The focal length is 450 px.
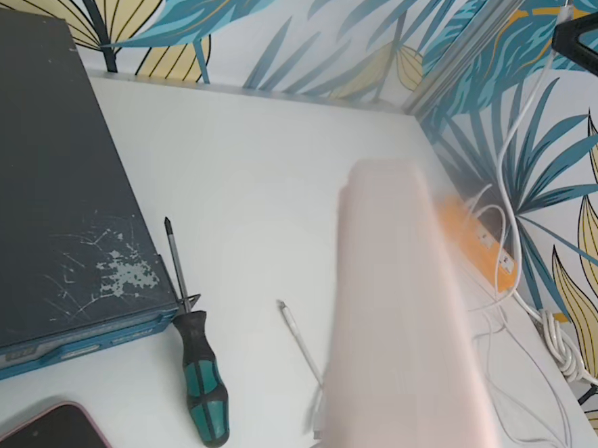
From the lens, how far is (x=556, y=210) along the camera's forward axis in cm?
68.8

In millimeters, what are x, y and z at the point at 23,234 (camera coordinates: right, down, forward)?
(-185, 8, 349)

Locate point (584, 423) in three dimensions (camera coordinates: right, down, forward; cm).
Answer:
(42.9, 28.1, 60.9)

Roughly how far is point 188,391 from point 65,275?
117 mm

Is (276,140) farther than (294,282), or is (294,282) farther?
(276,140)

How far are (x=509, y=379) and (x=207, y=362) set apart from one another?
0.430 meters

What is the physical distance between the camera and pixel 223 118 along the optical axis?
58.2cm

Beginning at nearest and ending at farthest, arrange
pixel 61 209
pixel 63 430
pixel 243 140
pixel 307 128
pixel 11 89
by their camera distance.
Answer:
1. pixel 63 430
2. pixel 61 209
3. pixel 11 89
4. pixel 243 140
5. pixel 307 128

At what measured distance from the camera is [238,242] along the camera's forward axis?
1.601 ft

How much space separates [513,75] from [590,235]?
0.279 metres

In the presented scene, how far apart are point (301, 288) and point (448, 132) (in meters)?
0.500

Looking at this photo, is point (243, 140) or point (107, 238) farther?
point (243, 140)

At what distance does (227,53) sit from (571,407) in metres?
0.672

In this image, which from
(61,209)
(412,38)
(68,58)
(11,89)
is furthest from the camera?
(412,38)

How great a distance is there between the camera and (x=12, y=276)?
33.1 centimetres

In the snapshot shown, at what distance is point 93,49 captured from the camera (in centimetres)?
52.6

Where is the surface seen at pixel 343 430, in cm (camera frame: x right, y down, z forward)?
(0.7, 3.1, 7.1)

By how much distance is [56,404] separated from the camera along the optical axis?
0.329 metres

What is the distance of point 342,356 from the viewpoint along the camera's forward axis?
0.260 feet

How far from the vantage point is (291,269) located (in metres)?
0.502

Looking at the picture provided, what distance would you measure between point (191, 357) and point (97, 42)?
1.097 feet

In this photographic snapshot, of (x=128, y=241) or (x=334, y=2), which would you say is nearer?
(x=128, y=241)

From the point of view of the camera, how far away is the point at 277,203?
1.793 feet
